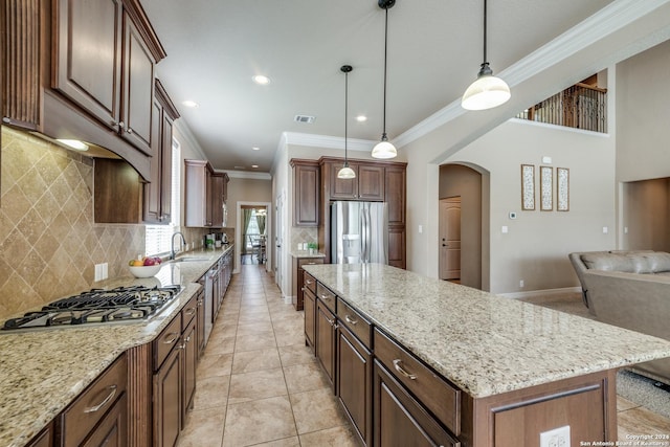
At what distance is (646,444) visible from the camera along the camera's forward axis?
1716 mm

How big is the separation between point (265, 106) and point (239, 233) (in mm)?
5005

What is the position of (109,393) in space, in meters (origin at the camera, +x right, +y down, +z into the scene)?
(-0.79, 0.59, 0.99)

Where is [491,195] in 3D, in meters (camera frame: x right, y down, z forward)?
(2.85, -0.51, 5.15)

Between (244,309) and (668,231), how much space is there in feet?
29.0

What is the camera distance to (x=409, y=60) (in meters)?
2.80

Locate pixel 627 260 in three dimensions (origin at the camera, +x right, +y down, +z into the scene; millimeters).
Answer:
(3924, 491, 3793)

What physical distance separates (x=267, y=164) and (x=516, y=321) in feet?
22.9

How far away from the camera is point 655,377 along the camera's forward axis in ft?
7.53

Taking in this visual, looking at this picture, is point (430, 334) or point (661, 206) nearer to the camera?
point (430, 334)

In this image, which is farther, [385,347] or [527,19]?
[527,19]

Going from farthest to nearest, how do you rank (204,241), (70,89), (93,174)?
(204,241) > (93,174) > (70,89)

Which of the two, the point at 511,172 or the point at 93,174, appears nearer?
the point at 93,174

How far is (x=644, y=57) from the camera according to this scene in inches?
217

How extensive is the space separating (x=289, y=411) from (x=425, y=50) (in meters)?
3.27

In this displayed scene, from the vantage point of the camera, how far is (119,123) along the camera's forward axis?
56.1 inches

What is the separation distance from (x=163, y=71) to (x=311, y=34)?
168 cm

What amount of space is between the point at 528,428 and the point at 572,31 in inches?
120

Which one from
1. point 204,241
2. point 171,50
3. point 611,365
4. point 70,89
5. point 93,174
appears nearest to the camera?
point 611,365

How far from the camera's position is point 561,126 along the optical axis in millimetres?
5711

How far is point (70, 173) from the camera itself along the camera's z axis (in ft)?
5.68

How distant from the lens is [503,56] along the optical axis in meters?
2.73

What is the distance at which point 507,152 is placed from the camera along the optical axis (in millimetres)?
5285
